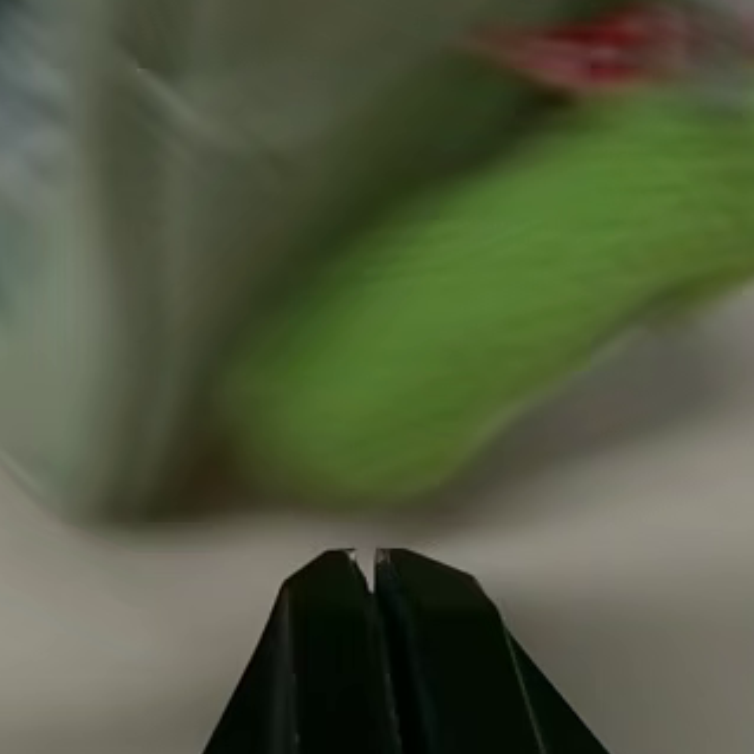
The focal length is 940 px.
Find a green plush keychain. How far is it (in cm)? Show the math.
Position in the image: (573, 273)
Endpoints: (518, 146), (625, 331)
Span in pixels = √((625 - 518)² + (331 - 146)²) = 214 px
Physical span ≈ 2.2 cm
Distance = focal length · physical span / span in pixels = 940 · 2.2 / 214 = 9.7 cm
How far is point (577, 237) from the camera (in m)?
0.088
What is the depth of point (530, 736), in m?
0.066
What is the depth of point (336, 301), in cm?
9.2
